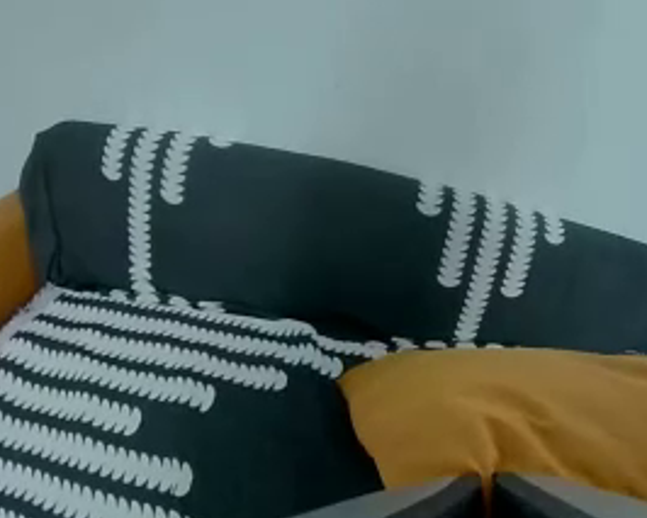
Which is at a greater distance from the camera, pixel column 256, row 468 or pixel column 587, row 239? Pixel column 587, row 239
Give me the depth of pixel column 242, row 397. Approx. 57.1cm
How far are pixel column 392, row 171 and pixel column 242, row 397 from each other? Approx. 47.0cm
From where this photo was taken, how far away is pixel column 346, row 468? Approx. 47.2cm
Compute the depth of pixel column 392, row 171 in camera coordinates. Approx. 69.9cm
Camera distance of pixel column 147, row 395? Approx. 56.7cm
